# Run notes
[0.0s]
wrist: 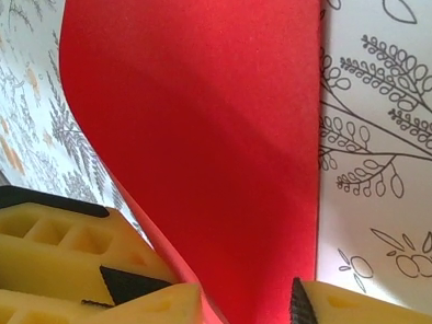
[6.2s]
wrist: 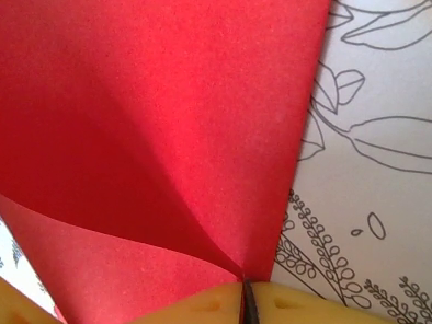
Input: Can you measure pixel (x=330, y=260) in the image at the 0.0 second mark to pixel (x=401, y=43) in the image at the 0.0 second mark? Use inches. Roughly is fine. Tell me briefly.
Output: I'd say 2 inches.
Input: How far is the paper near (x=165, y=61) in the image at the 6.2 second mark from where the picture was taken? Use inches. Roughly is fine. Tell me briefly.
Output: 3 inches or so.
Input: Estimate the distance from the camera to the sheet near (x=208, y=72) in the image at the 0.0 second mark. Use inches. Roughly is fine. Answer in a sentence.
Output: The sheet near (x=208, y=72) in the image at the 0.0 second mark sits about 4 inches away.
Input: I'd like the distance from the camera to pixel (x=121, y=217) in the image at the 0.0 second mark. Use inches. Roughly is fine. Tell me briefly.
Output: 5 inches from the camera.
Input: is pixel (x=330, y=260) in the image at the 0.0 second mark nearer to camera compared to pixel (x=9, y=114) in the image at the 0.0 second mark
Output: Yes.
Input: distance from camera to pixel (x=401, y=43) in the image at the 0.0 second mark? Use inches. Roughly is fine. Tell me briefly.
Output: It's roughly 3 inches from the lens.
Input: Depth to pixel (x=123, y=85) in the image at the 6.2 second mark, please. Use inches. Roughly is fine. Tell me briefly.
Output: Maybe 4 inches.
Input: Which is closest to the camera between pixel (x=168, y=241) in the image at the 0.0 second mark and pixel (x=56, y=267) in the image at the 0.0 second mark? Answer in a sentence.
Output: Pixel (x=56, y=267) in the image at the 0.0 second mark is closest.
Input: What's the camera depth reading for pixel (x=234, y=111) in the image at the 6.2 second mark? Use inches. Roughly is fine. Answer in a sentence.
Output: The camera is 3 inches from pixel (x=234, y=111) in the image at the 6.2 second mark.
